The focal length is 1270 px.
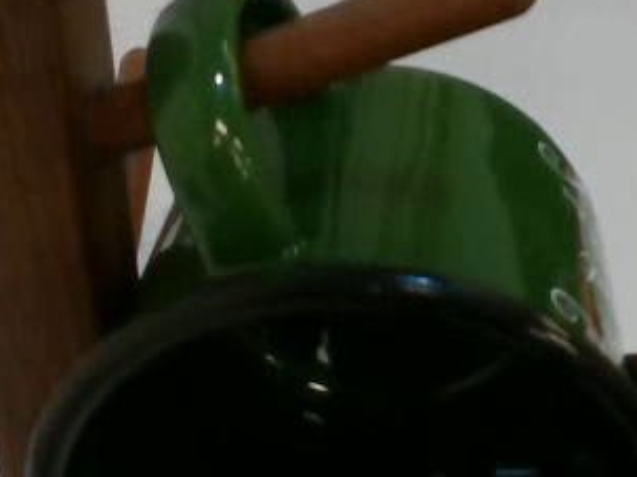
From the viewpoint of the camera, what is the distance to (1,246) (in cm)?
17.9

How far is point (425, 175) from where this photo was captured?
16.2 cm

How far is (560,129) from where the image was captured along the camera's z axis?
58.2cm

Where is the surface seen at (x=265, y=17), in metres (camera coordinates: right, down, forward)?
(-0.007, -0.030, 0.170)

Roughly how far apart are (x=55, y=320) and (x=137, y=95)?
42mm

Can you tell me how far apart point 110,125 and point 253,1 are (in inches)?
0.97

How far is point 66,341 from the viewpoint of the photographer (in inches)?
7.61

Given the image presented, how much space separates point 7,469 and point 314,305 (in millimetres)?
105

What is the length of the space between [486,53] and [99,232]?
1.521 feet

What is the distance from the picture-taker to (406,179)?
0.16 metres

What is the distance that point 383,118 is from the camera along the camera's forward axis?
174 mm

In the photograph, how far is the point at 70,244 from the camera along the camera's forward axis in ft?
0.58

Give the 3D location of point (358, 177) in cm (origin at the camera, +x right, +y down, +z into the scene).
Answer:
(0.5, -0.8, 15.9)

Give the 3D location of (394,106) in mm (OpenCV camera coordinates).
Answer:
(11, -19, 178)

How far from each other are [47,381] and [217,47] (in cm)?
7.5

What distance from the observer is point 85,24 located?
15.9 centimetres

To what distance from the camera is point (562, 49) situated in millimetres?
624

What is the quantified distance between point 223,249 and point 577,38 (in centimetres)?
51.6
